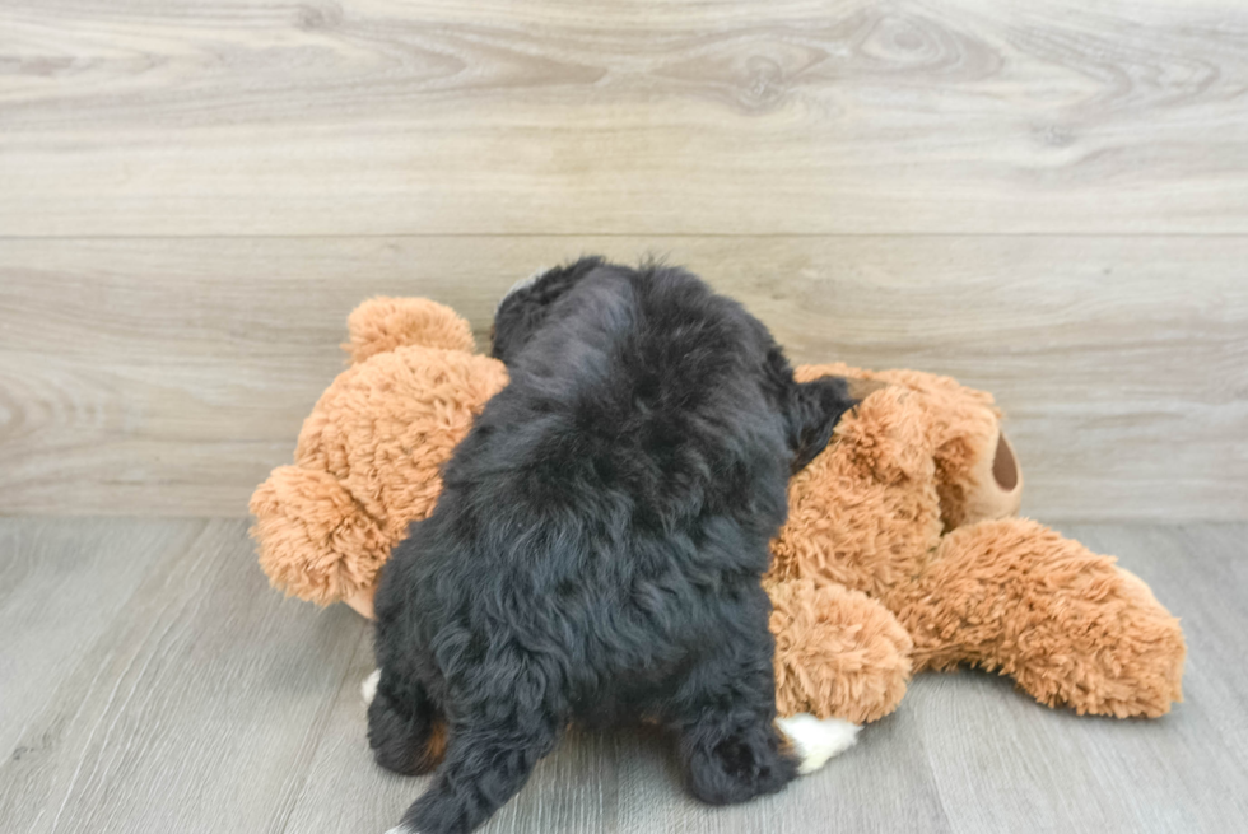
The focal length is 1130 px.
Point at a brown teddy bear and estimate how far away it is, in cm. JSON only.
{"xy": [837, 553], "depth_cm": 54.5}
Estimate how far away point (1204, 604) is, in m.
0.625
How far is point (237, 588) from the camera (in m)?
0.648
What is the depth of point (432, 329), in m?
0.599
